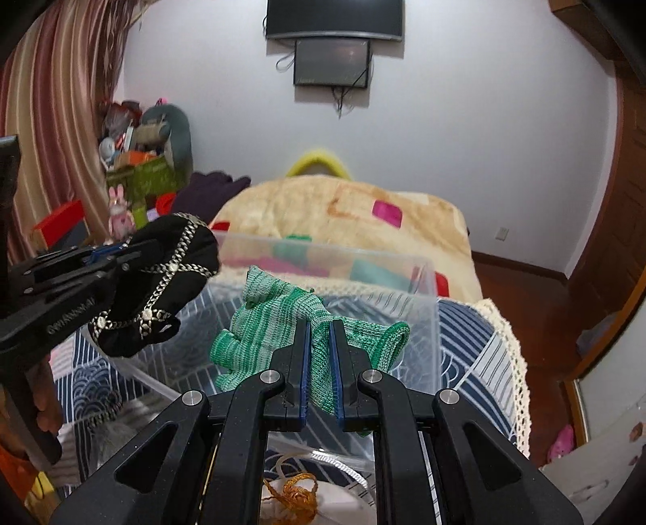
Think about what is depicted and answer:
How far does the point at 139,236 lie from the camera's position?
0.496 ft

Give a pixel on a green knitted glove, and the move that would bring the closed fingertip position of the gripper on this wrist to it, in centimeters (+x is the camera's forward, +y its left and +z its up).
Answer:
(274, 322), offset (0.5, 2.4, 0.7)

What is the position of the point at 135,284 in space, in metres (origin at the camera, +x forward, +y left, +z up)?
(0.138, 0.123, -0.011)

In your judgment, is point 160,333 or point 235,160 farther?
point 235,160

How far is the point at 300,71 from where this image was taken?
101.2 cm

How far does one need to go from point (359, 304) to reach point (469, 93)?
144.1cm

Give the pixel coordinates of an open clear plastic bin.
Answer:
[423,315]

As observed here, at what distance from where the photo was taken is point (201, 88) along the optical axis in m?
1.179

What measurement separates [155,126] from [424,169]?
1.728 metres

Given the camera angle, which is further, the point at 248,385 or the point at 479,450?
the point at 248,385

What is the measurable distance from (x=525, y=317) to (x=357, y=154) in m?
1.423

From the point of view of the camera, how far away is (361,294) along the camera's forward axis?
0.860ft

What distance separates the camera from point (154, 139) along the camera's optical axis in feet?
4.019

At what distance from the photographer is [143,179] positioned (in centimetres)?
115.7

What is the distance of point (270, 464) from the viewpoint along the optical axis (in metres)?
0.132

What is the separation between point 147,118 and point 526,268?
2.995 meters

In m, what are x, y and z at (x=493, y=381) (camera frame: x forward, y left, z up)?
(0.154, -0.148, -0.094)

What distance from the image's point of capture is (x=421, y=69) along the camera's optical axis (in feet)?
3.028

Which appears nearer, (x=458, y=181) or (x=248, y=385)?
(x=248, y=385)
